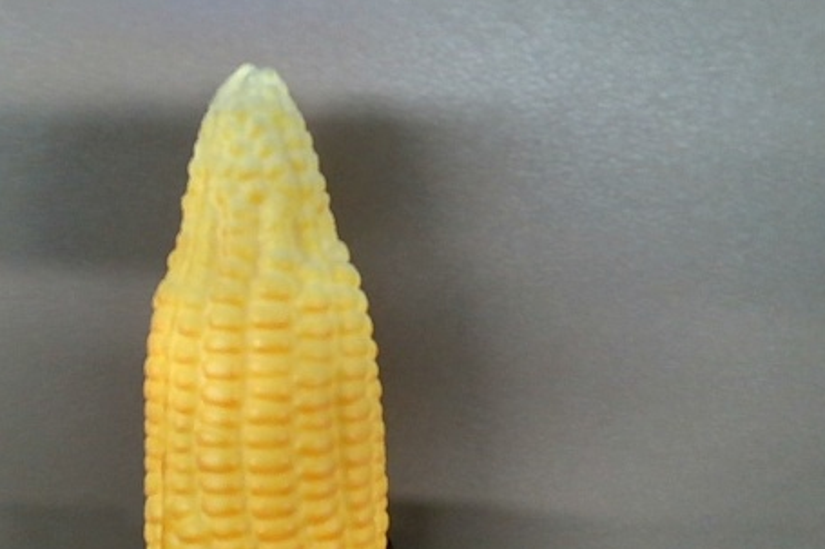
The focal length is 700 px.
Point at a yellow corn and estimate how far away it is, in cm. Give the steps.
Pixel: (263, 394)
Opposite edges: (145, 406), (379, 406)
Apparent span = 379 − 145 = 234 px
Physical span ≈ 4.0 cm
Distance = focal length × physical span / apparent span = 700 × 4.0 / 234 = 12.0 cm
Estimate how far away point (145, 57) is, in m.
0.132
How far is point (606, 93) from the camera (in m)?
0.127
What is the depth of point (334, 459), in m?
0.117
